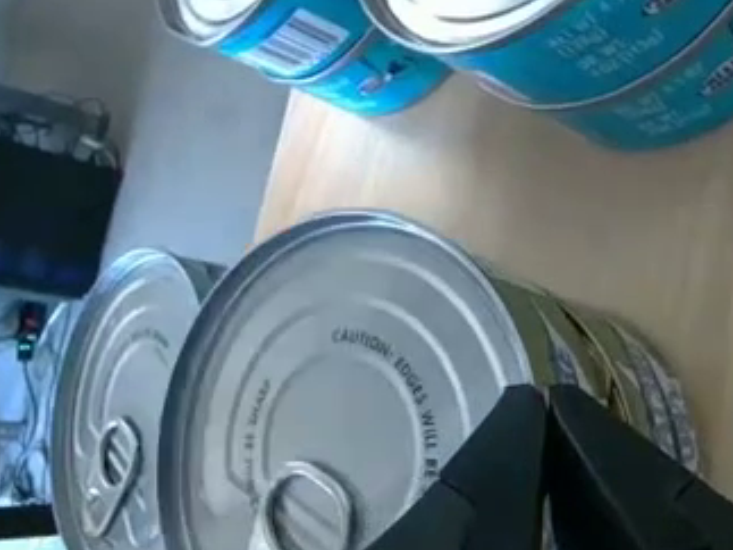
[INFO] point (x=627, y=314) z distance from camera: 161 mm.
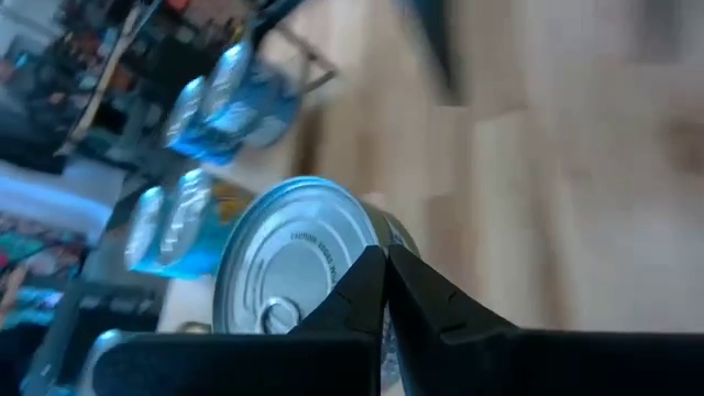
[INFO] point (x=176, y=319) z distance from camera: 377 mm.
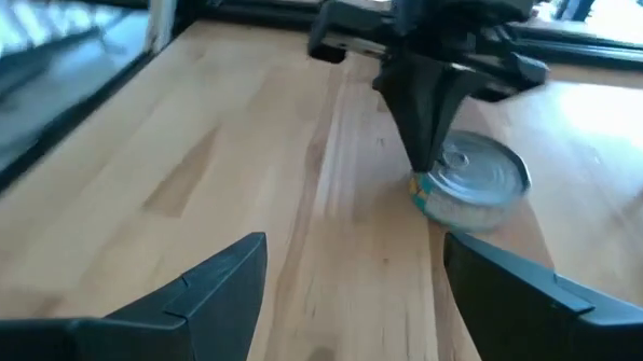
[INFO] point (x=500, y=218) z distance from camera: 258 mm.
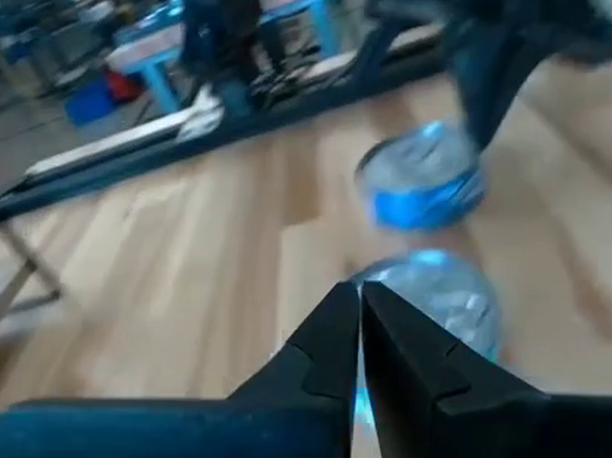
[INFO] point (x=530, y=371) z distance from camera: 213 mm.
